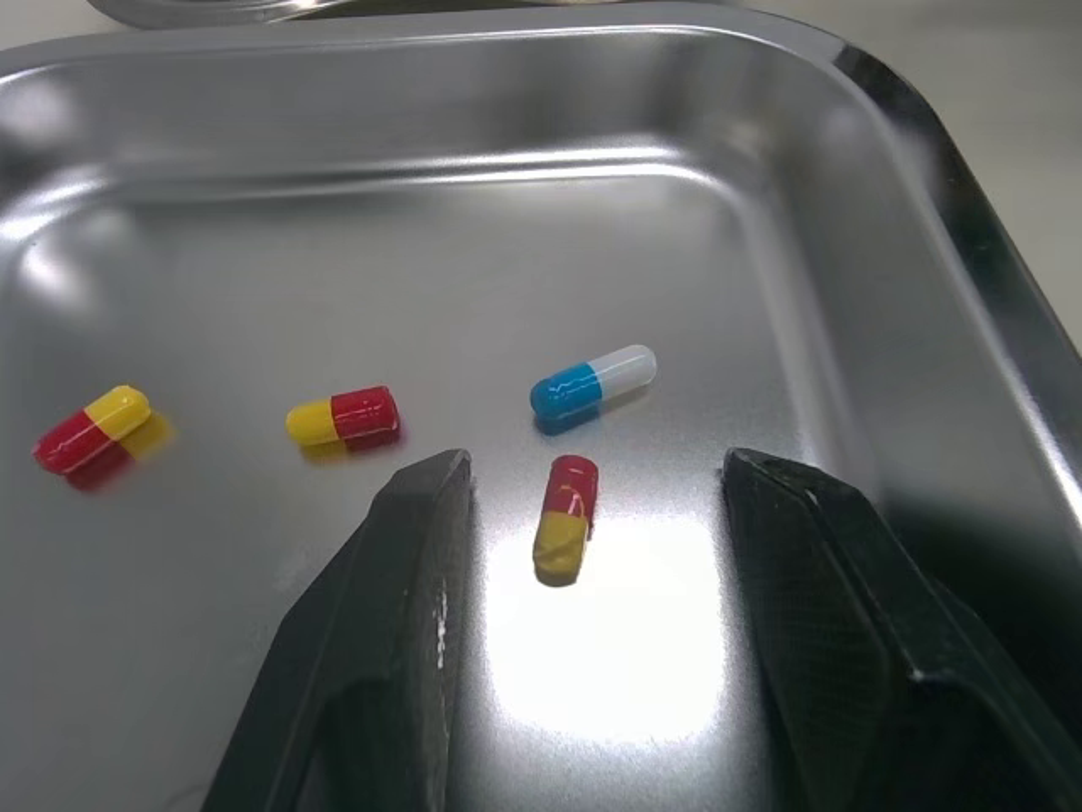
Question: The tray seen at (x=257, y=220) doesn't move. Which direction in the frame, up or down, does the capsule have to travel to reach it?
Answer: Up

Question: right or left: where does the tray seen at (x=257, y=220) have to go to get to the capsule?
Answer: Right

